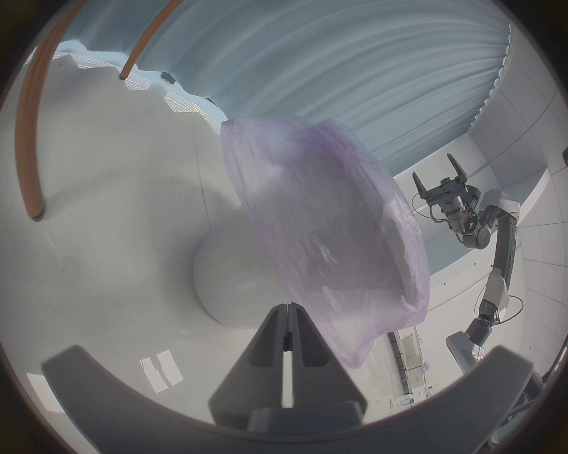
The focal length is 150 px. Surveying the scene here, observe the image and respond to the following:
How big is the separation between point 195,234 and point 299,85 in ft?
2.330

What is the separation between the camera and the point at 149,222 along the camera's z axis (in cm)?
18.3

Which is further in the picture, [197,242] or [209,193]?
[209,193]

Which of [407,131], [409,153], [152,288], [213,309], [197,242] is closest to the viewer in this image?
[152,288]

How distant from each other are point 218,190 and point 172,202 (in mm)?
129

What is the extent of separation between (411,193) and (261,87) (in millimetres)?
2361

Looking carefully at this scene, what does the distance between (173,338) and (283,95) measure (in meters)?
0.816

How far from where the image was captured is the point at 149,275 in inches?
6.11

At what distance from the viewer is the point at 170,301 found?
16.5cm

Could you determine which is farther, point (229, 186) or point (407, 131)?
point (407, 131)

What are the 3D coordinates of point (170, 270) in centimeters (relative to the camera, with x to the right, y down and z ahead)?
(-16.2, 6.2, 18.4)

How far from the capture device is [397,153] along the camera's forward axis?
50.79 inches

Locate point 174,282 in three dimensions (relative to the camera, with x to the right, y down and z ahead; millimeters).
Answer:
(-155, 79, 181)

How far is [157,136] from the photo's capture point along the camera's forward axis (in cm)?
24.2

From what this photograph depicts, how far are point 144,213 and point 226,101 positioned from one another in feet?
1.847

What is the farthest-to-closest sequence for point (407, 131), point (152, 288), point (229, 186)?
point (407, 131)
point (229, 186)
point (152, 288)

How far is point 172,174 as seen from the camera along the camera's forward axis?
0.820ft

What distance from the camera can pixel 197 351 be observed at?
15.8cm

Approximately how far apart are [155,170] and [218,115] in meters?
0.482

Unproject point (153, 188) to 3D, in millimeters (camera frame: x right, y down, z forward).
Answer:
(-220, -65, 205)

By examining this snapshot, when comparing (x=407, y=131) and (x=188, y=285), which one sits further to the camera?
(x=407, y=131)

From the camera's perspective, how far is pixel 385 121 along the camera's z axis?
827mm

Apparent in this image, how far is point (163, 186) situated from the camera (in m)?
0.224
